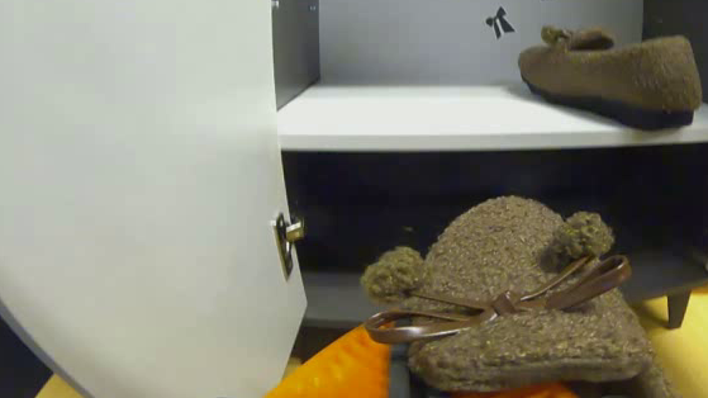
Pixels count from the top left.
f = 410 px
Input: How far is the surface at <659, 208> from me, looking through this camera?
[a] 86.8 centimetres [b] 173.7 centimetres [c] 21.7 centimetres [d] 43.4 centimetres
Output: [d]
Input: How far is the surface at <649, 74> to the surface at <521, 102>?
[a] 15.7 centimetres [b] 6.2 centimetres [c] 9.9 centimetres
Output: [a]
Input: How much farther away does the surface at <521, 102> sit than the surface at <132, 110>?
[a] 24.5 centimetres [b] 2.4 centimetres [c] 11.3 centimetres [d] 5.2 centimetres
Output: [a]
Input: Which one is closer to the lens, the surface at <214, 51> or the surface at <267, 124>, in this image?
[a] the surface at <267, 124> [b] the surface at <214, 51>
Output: [b]
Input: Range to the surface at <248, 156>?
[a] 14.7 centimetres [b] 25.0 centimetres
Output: [b]
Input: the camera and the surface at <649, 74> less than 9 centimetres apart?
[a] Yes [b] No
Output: [b]
